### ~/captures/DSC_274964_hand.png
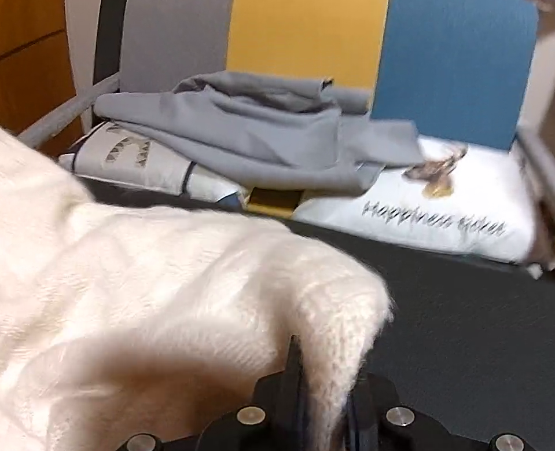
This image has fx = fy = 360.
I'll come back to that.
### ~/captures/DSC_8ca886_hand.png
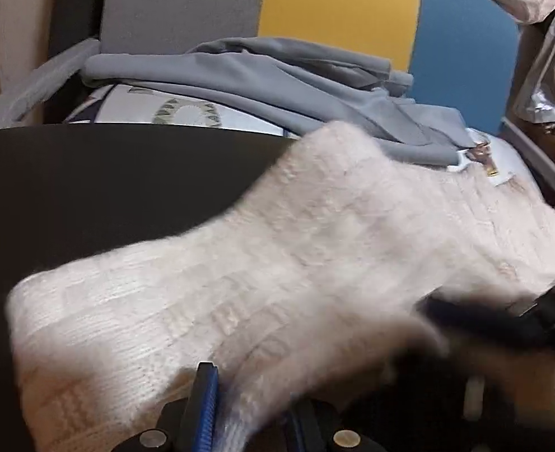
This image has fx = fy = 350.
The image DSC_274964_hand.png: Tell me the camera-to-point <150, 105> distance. approximately 79.9 centimetres
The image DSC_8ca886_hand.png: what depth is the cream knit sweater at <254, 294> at approximately 15.5 centimetres
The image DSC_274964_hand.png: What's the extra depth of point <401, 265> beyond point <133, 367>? approximately 21.6 centimetres
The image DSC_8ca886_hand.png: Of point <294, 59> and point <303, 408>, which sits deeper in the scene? point <294, 59>
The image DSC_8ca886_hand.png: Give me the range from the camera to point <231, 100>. approximately 56.9 centimetres
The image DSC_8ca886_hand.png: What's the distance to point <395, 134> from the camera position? approximately 60.9 centimetres
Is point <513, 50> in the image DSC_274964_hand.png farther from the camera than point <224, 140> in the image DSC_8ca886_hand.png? yes
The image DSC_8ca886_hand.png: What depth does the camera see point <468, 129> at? approximately 77.2 centimetres
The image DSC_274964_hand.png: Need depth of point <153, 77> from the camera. approximately 92.6 centimetres
